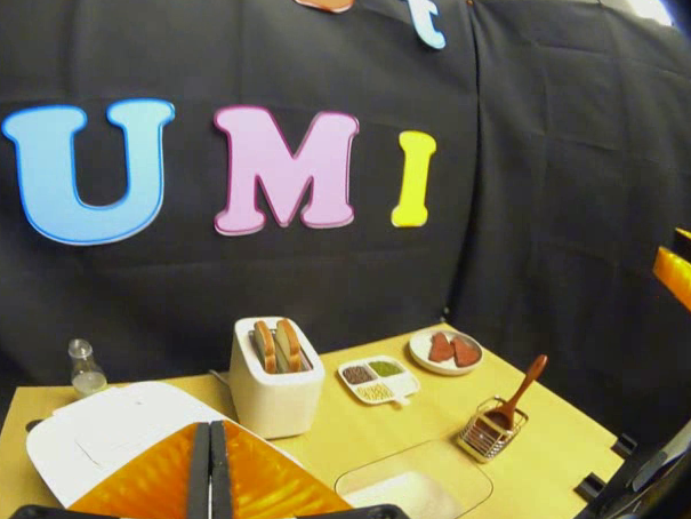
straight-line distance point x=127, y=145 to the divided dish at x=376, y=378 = 762 mm
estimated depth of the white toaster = 528 mm
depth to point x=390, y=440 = 614 mm
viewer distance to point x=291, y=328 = 606 mm
